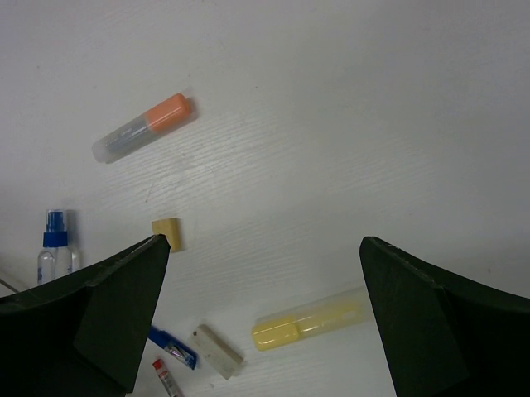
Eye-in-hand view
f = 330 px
**If a cloth were dragged sideways across the view toward the left, which would be the final one it met, the orange-capped highlighter seen at column 161, row 119 or the blue-capped bottle seen at column 54, row 262?**
the blue-capped bottle

**Ranking the objects by how close they appear to the image's bottom edge, closest first, does the yellow highlighter seen at column 344, row 309 rank above the orange-capped highlighter seen at column 161, row 119?**
yes

**Suppose someone exchanges the positions of the yellow highlighter seen at column 344, row 309 and the blue-capped bottle seen at column 54, row 262; where would the blue-capped bottle seen at column 54, row 262 sit relative to the yellow highlighter seen at column 344, row 309 in the photo, right or left?**
right

**If the yellow highlighter seen at column 344, row 309 were moved to the opposite side of the gripper, would it then be to the right of the gripper from the camera's view?**
no

**Pushing the orange-capped highlighter seen at column 161, row 119 rightward: does that bring it nearer the image centre?**
yes

